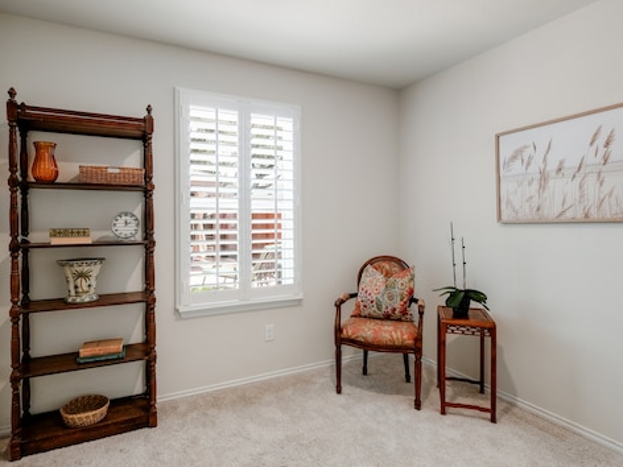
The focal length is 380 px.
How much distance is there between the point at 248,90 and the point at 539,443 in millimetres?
3086

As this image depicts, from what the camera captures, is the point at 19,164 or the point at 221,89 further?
the point at 221,89

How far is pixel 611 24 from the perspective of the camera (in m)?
2.27

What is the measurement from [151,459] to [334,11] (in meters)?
2.84

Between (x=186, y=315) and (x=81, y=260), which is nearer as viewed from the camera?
(x=81, y=260)

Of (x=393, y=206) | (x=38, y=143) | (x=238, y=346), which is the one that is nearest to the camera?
(x=38, y=143)

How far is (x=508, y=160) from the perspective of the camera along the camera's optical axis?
2.83 metres

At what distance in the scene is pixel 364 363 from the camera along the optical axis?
3.27 m

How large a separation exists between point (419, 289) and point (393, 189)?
1.02 metres

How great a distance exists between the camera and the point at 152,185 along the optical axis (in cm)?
233

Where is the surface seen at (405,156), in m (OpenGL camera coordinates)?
(0.92, 0.77, -3.78)

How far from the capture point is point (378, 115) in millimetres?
3730

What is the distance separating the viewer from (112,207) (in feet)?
8.17

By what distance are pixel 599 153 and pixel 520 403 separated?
1748 millimetres

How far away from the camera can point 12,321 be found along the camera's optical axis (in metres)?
1.97

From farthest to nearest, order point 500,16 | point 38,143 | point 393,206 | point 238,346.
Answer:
point 393,206, point 238,346, point 500,16, point 38,143

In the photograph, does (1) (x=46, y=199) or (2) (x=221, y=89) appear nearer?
(1) (x=46, y=199)

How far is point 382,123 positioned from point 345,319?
6.39 feet

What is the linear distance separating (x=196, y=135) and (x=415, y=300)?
84.3 inches

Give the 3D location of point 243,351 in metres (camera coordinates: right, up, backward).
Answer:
(-0.56, -0.96, -3.05)

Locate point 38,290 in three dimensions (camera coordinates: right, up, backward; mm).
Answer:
(-1750, -365, -2298)

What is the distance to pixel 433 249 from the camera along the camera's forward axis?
350 cm

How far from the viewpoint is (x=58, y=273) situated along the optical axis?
2.34 m
